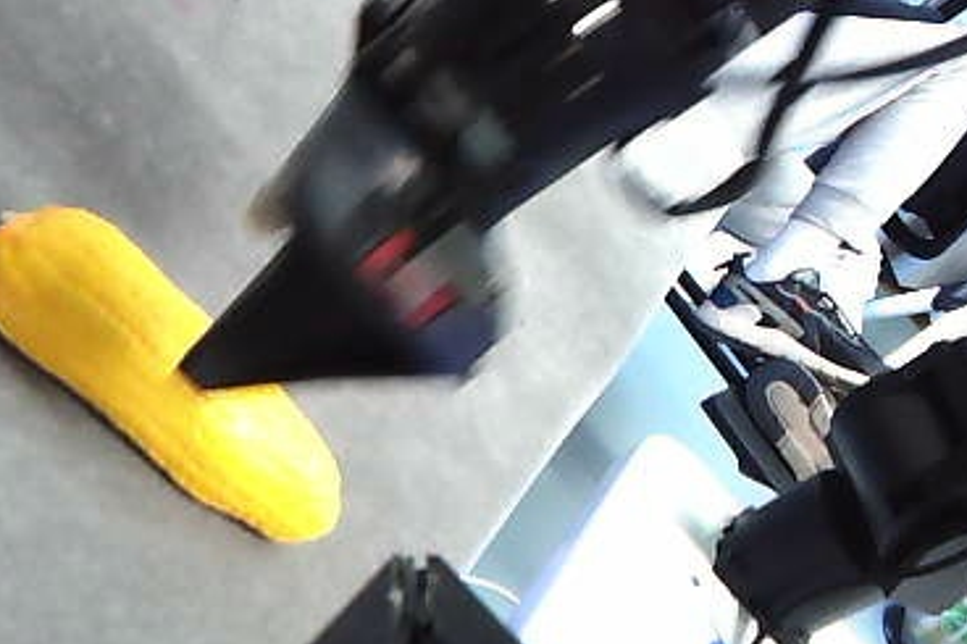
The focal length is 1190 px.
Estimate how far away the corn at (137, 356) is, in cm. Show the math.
Physical size ≈ 13.5 cm
Edges: (2, 224), (319, 535)
Apparent size = √((319 - 2)² + (535 - 224)²) = 444 px
Depth = focal length × physical size / apparent size = 1190 × 13.5 / 444 = 36.2 cm
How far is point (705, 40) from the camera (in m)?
0.25
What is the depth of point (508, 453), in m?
0.49
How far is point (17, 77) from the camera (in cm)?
42.5
